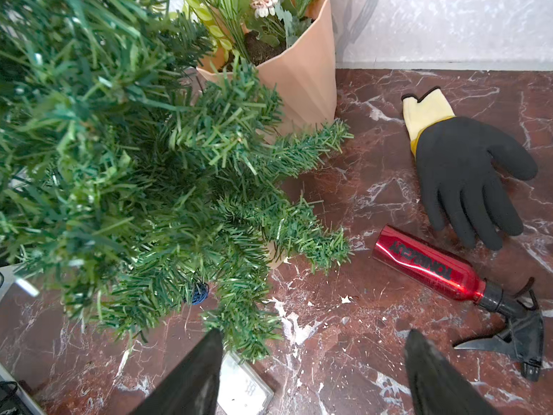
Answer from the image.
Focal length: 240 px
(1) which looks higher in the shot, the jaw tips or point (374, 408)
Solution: the jaw tips
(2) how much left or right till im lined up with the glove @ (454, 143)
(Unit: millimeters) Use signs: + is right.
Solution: 197
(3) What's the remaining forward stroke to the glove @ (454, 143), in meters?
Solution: 0.274
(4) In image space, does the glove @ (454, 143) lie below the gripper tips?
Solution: no
